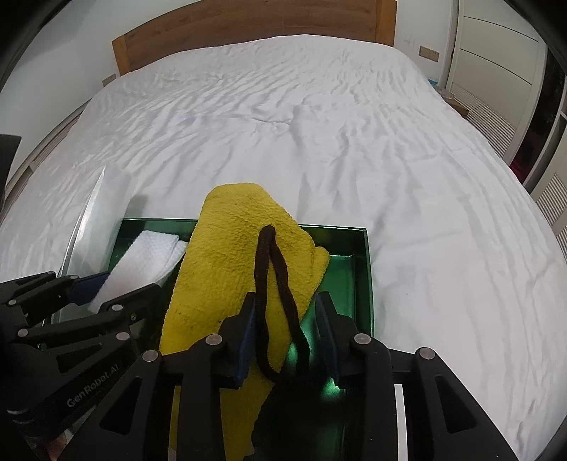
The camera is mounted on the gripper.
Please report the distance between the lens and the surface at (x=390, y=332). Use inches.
4.6 inches
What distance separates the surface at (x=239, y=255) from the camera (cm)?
11.5 centimetres
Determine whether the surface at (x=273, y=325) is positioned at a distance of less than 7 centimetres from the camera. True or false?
False
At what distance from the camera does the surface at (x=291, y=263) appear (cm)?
12.5 centimetres
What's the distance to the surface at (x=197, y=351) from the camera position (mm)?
67 millimetres
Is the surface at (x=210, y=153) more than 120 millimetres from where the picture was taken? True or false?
True
